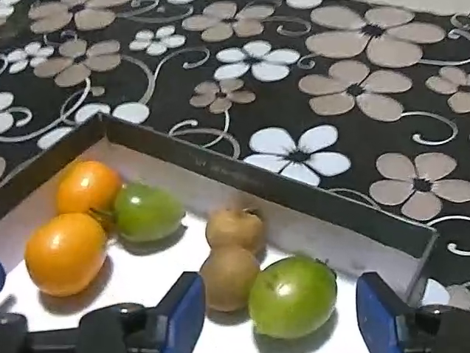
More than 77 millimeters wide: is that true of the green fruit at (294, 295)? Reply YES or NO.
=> NO
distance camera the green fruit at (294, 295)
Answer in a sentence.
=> The camera's distance to the green fruit at (294, 295) comes out to 193 millimeters.
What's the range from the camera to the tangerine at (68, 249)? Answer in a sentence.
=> The z-distance from the camera to the tangerine at (68, 249) is 213 millimeters.
